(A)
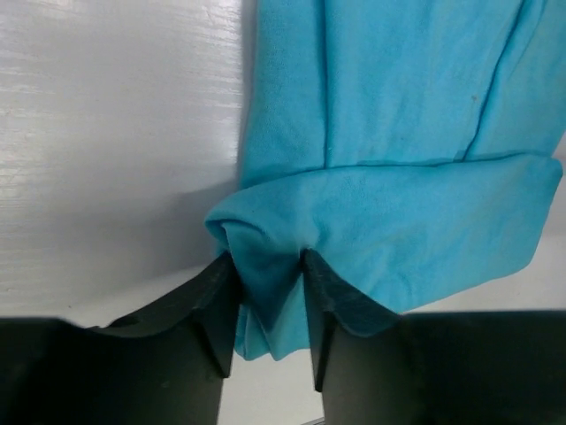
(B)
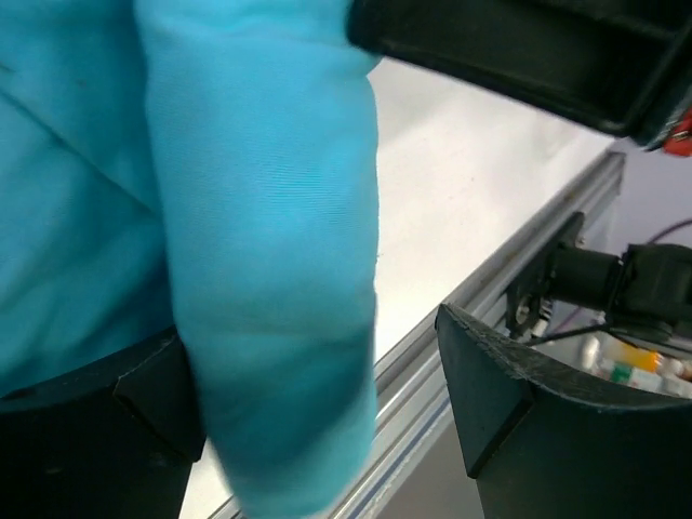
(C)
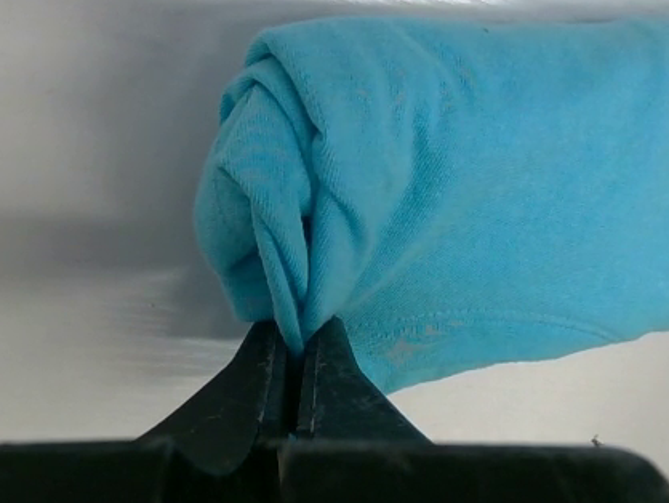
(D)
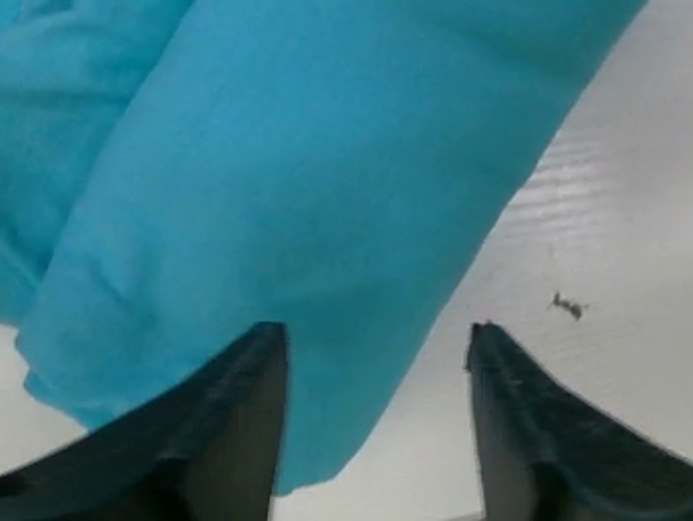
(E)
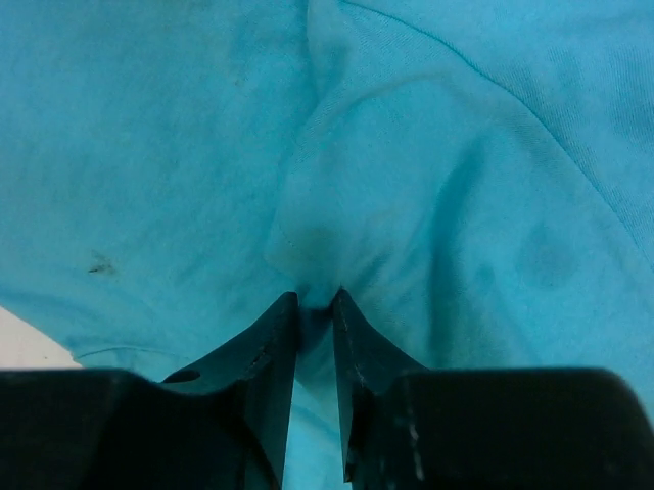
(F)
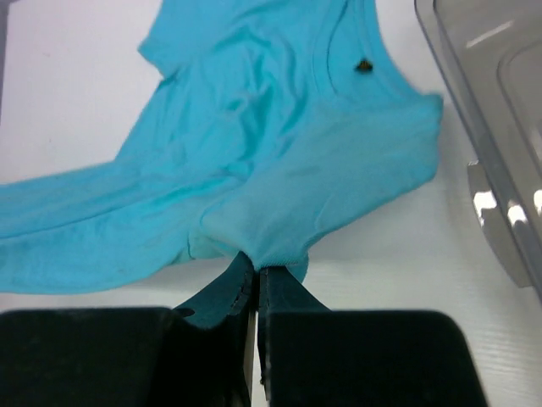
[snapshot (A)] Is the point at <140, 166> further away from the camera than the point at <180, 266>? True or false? false
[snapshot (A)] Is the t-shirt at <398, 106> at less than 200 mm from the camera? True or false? true
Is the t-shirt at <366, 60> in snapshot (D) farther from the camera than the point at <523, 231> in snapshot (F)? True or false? false
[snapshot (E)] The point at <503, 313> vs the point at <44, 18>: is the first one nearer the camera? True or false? false
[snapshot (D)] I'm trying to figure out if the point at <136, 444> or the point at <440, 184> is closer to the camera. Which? the point at <136, 444>
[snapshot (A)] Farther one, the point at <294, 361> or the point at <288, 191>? the point at <294, 361>
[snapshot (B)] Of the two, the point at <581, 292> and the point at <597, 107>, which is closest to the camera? the point at <597, 107>
